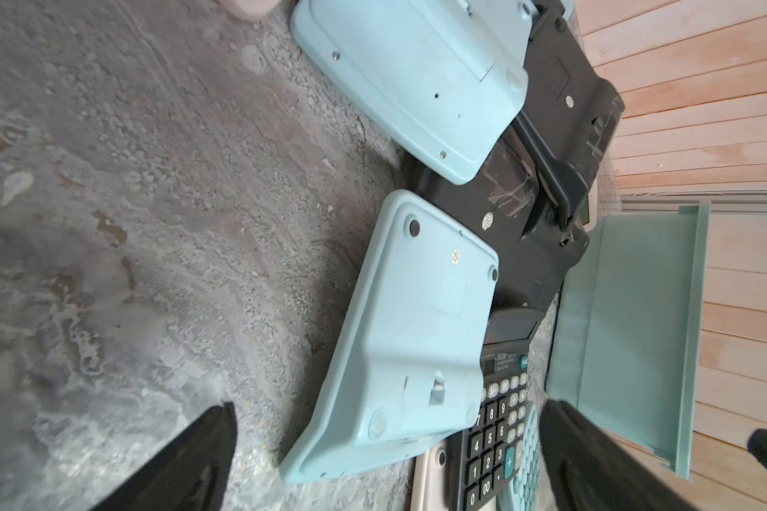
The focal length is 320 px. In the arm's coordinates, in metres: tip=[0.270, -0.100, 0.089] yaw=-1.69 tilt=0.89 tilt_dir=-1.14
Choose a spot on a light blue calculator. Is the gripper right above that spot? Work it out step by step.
Light blue calculator: pixel (414, 335)
Spot straight below the gripper: (268, 344)
Offset right in the picture ≈ 0.056 m
Offset up in the picture ≈ -0.001 m
Picture right, in the arm's axes = (cos(yaw), sin(yaw)) = (cos(-1.69), sin(-1.69)) = (-0.119, -0.993)
Picture up, in the arm's axes = (-sin(yaw), cos(yaw)) = (0.993, -0.119)
Move = offset right × picture right + offset up × picture up = 0.056 × (-0.119, -0.993) + (-0.001) × (0.993, -0.119) = (-0.008, -0.055) m
New position = tip + move = (0.270, -0.100) + (-0.008, -0.055) = (0.262, -0.155) m
Length of the move = √((-0.008)² + (-0.055)²) = 0.056 m
Lined up (within 0.02 m)? 0.056 ≥ 0.02, so no
